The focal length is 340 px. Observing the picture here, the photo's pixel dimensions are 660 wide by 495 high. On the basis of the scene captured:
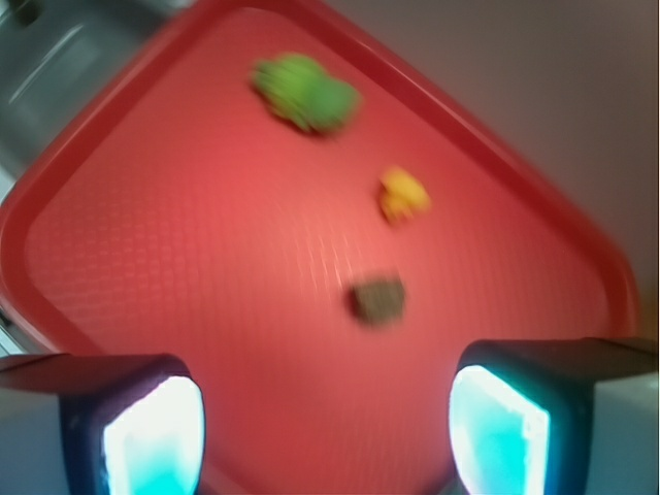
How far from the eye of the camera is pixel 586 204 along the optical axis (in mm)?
285

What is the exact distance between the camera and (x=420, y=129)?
0.28 meters

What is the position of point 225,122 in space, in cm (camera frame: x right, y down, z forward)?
(-6.8, -10.0, 25.9)

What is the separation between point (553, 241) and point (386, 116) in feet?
0.59

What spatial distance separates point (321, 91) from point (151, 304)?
0.655ft

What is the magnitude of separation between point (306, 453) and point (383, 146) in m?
0.24

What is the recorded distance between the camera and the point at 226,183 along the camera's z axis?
25.3 cm

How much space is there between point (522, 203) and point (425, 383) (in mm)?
170

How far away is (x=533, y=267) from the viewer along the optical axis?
279 millimetres

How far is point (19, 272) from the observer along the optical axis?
0.719 ft

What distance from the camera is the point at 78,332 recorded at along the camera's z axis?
0.22m

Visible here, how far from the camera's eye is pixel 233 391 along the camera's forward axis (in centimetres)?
23.2

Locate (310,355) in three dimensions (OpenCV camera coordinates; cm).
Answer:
(-0.2, 7.4, 24.3)

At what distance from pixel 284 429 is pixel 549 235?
0.877 feet

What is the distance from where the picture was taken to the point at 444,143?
0.921ft

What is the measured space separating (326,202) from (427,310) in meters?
0.11

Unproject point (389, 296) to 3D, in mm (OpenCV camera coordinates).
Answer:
(51, 30, 230)

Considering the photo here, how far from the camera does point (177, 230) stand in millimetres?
243
